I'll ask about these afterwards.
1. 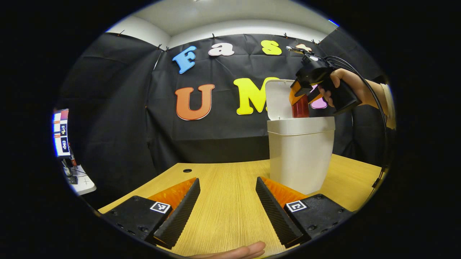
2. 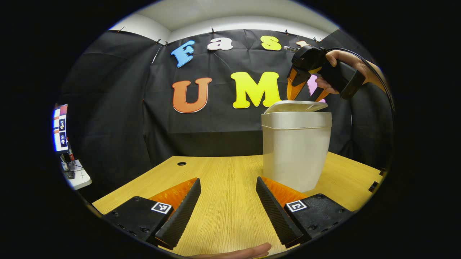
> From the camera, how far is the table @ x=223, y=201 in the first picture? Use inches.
It's roughly 11.8 inches from the lens.
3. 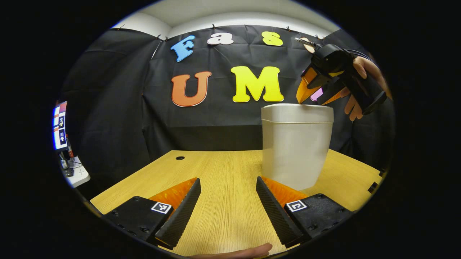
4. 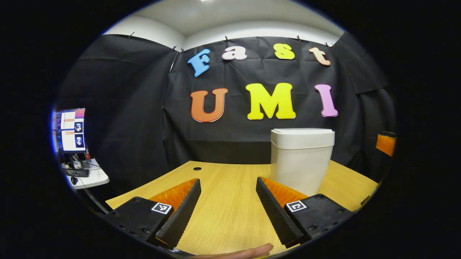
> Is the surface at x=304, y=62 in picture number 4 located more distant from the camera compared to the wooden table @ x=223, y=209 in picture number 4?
yes
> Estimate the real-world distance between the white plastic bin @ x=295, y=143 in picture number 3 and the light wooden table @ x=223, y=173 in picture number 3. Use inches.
approx 11.8 inches
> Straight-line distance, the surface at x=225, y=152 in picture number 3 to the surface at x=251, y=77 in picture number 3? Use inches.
My estimate is 21.9 inches.
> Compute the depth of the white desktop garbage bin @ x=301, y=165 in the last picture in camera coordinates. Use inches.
It's roughly 10.0 inches from the lens.
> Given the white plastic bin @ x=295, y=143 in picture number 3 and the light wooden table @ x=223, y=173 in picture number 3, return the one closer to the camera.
The white plastic bin, I think.
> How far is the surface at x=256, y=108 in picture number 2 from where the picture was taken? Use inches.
That's 27.0 inches.
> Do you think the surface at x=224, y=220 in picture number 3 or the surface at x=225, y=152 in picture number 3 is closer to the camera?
The surface at x=224, y=220 in picture number 3 is nearer.
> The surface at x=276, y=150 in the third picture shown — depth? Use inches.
That's 9.9 inches.
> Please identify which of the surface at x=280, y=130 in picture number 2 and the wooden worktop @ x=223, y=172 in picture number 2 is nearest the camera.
The surface at x=280, y=130 in picture number 2 is closest.
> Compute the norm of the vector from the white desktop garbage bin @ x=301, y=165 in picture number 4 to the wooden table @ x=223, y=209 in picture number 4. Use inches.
~11.0 inches
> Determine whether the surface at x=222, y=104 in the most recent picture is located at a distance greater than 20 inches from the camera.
yes
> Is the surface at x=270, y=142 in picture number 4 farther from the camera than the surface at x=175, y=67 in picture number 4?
no
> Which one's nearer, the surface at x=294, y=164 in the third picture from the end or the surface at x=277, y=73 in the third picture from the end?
The surface at x=294, y=164 in the third picture from the end is in front.
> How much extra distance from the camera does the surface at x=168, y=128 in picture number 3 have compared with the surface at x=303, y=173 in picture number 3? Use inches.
The surface at x=168, y=128 in picture number 3 is farther by 18.1 inches.
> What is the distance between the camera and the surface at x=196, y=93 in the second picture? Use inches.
28.0 inches, roughly.
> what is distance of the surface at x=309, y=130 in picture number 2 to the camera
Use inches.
8.8 inches from the camera.
